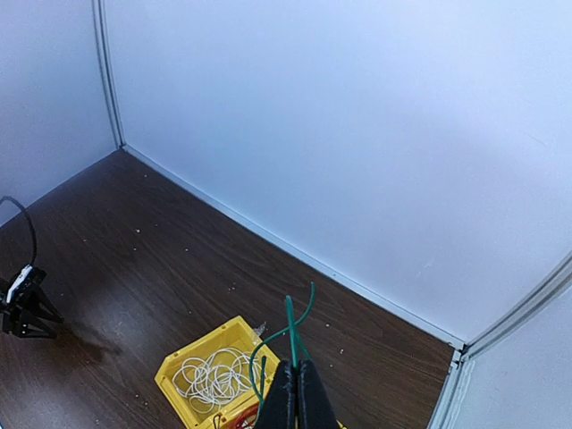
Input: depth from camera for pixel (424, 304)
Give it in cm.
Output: 56.3
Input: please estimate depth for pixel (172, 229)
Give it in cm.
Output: 67.7
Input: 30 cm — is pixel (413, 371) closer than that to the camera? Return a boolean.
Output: false
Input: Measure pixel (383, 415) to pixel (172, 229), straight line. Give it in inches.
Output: 23.3
